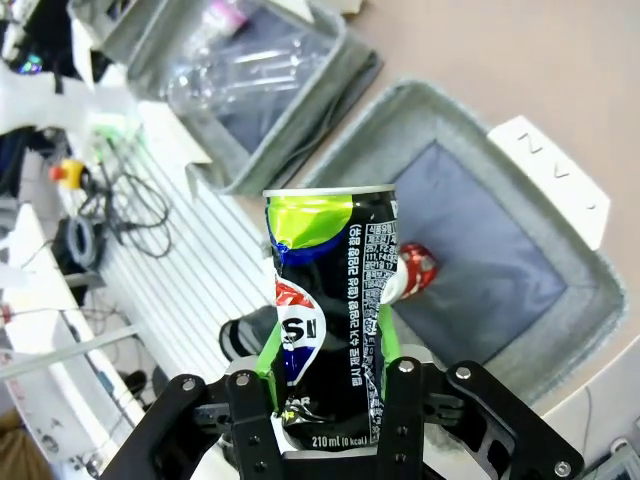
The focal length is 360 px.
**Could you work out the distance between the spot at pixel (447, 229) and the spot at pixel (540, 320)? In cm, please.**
13.9cm.

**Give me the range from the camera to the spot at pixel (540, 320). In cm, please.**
32.3cm.

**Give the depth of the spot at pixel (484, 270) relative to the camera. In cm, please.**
35.0cm.

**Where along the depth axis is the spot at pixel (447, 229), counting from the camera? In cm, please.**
36.2cm.

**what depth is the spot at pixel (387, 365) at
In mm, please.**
114mm.

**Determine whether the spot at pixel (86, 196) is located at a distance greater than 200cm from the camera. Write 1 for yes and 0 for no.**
0

